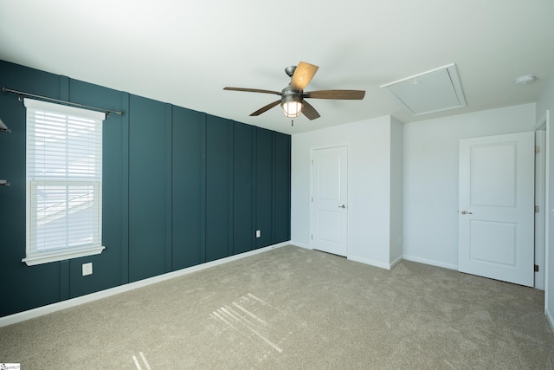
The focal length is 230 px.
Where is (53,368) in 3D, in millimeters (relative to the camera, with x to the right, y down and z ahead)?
(-1610, 1321, 1687)

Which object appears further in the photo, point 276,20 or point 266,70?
point 266,70

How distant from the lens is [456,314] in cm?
241

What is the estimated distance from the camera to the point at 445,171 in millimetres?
3828

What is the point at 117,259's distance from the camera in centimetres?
284

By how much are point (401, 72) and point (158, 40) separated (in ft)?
7.28

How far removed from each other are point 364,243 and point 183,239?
9.66 ft

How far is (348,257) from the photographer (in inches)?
166

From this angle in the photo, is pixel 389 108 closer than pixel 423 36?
No

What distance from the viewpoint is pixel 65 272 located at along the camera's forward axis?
2490 millimetres

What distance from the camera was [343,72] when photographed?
7.63 feet

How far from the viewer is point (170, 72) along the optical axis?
241 centimetres

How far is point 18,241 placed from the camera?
2.26 meters

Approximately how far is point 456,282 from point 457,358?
174cm

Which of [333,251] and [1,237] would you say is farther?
[333,251]

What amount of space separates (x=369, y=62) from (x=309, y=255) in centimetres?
336

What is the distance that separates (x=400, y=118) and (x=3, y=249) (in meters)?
5.18

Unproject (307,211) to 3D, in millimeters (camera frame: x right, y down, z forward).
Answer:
(650, 568, 4957)

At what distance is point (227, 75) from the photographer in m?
2.46

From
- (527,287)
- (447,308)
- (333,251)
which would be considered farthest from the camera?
(333,251)

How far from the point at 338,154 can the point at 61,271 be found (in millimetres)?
4227

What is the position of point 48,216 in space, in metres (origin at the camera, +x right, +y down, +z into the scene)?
(-2.34, 0.32, 2.40)

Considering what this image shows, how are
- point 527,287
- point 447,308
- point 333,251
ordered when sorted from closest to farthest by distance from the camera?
point 447,308 < point 527,287 < point 333,251
